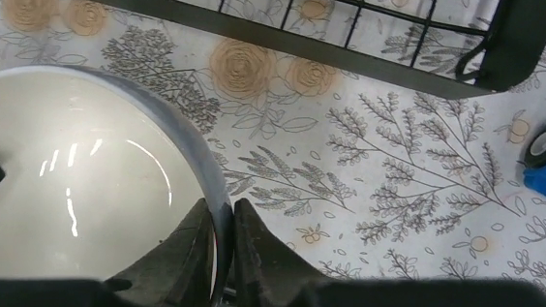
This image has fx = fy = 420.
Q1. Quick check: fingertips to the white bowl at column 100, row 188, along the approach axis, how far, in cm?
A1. 1.9

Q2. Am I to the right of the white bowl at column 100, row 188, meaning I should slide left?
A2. yes

